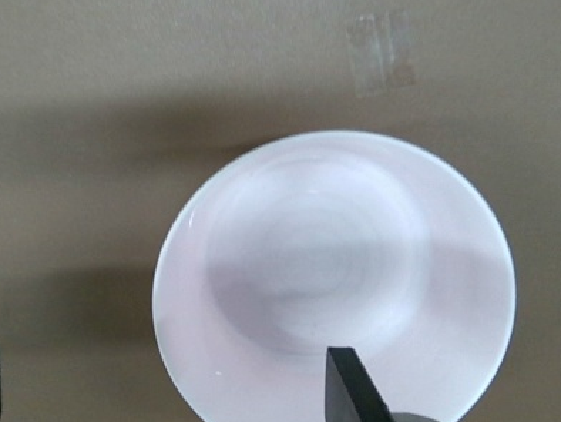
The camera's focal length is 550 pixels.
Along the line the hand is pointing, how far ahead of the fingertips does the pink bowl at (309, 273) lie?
The pink bowl at (309, 273): 6.4 cm.
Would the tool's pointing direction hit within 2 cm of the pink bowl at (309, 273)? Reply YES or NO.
NO
